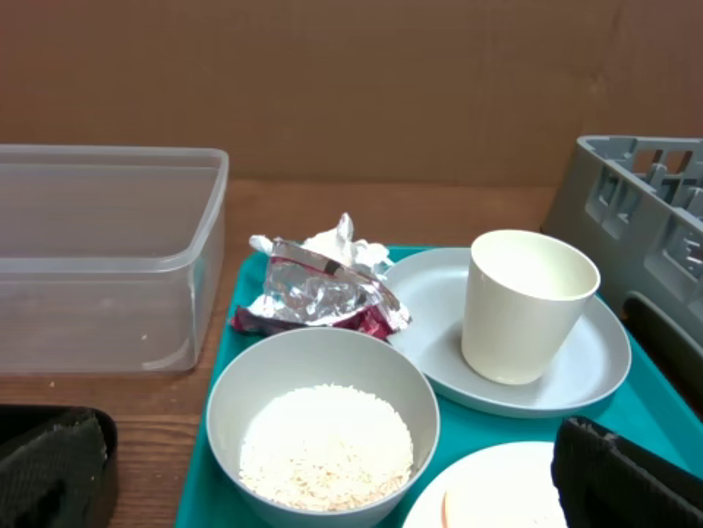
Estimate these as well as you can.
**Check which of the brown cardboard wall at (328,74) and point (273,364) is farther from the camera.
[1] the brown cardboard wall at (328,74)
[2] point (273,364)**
1

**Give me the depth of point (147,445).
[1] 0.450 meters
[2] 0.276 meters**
2

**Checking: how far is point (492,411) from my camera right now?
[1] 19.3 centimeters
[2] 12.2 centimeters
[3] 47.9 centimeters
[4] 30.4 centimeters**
4

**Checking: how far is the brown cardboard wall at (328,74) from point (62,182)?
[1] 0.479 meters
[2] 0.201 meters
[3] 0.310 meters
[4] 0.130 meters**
3

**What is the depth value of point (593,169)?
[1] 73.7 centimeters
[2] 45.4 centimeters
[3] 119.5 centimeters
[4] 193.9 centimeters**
2

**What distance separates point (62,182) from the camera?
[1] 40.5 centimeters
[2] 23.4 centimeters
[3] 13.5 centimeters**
1

